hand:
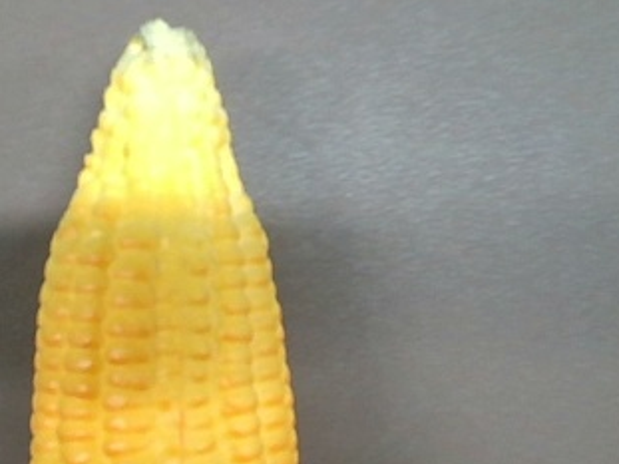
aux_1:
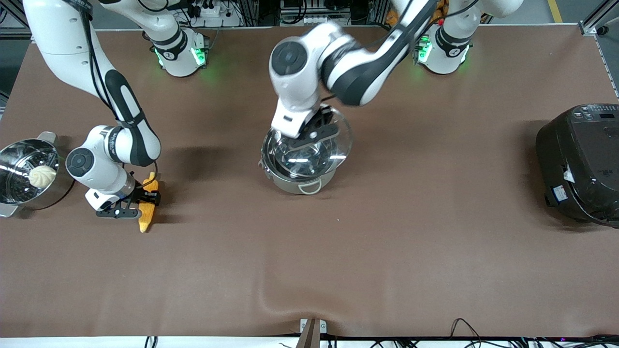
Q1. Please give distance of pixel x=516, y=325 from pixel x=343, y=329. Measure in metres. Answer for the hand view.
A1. 0.033

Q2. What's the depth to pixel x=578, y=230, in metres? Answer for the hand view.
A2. 0.152

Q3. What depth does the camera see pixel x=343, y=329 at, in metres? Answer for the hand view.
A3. 0.148

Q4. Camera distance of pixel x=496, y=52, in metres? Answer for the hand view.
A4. 0.151

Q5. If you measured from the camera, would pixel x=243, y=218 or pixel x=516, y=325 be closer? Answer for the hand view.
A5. pixel x=243, y=218

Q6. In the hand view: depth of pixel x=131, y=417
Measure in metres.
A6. 0.114

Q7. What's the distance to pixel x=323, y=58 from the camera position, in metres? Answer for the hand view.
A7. 0.147

